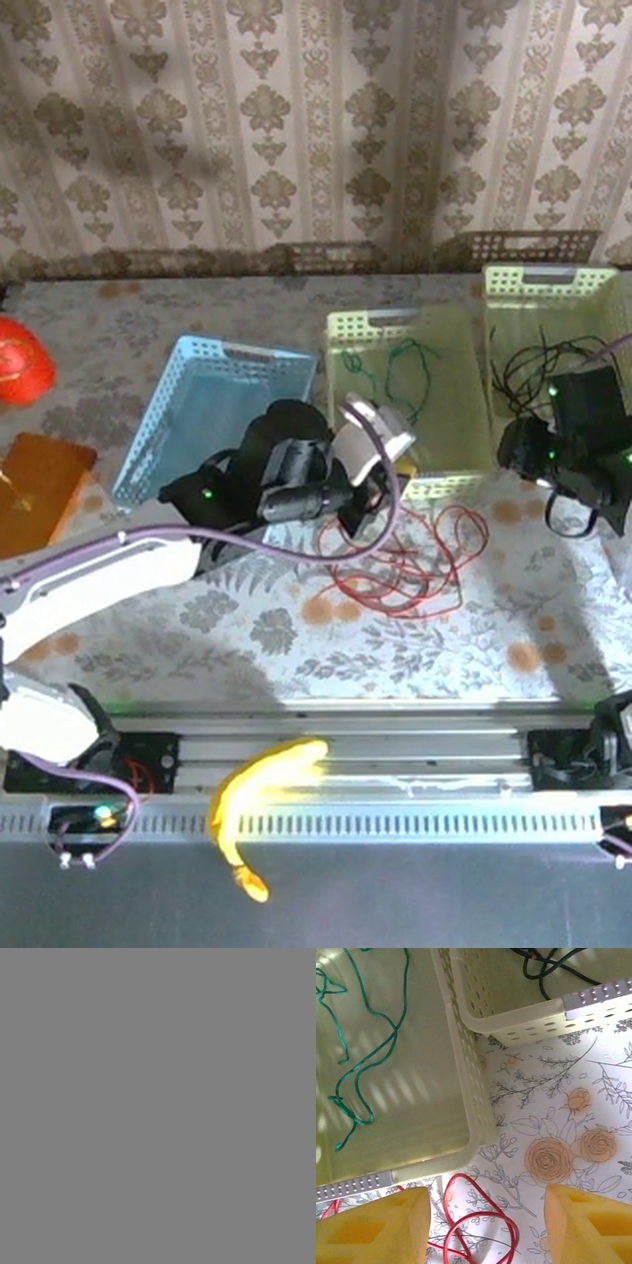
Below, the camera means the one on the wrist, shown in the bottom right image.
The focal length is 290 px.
How far forward along the tool axis does the yellow basket @ (614, 987) sit relative to the gripper's fingertips? Answer in millimeters. No need to be exact. Tell me briefly.
=> Approx. 99 mm.
Across and up/down, how far is the yellow basket @ (614, 987) from where the TCP is pointing? Answer in millimeters. No need to be exact. Tell me briefly.
=> You'd go 73 mm to the right and 56 mm up.
How far does the TCP still need to travel forward to reach the level of the pale green basket @ (468, 1099)? Answer in millimeters. No need to be exact. Tell me briefly.
=> 92 mm from the fingertips.
Is the pale green basket @ (468, 1099) positioned to the left or right of the gripper in this frame? Tell me briefly.
=> The answer is left.
